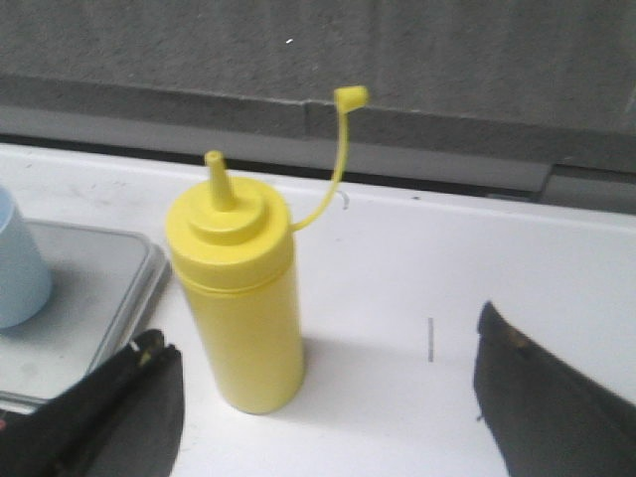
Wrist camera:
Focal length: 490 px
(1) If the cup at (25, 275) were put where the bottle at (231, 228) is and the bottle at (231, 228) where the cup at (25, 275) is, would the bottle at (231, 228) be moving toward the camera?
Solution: no
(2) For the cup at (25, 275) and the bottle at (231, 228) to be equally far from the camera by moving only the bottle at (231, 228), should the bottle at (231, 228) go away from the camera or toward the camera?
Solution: away from the camera
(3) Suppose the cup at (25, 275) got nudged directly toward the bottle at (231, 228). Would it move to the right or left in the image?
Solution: right
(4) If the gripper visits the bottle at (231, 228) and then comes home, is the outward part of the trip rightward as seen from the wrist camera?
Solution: no
